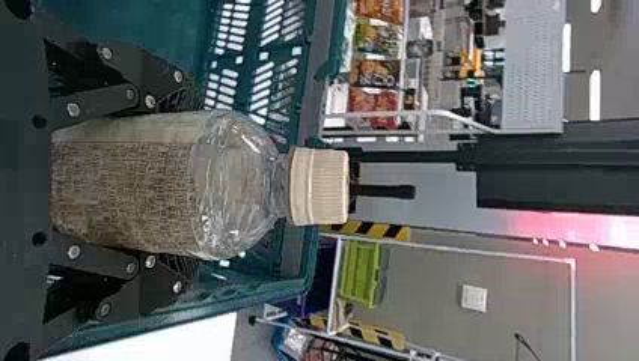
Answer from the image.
- Is the beige cap's width bigger than 1 centimetre?
- Yes
- Which one's further back, the basket at x=243, y=41 or the beige cap?
- The basket
